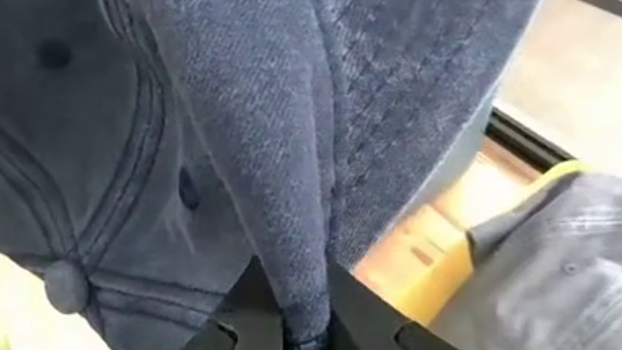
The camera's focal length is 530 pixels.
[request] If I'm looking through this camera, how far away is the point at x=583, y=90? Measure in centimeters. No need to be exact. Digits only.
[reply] 174
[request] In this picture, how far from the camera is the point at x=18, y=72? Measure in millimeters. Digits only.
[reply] 142
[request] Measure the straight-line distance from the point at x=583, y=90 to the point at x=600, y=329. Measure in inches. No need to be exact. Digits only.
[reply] 63
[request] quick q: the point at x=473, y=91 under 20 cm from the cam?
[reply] yes
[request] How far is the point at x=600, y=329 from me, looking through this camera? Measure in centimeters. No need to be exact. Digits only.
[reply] 32
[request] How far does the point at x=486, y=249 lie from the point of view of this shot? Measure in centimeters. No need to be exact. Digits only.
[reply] 38
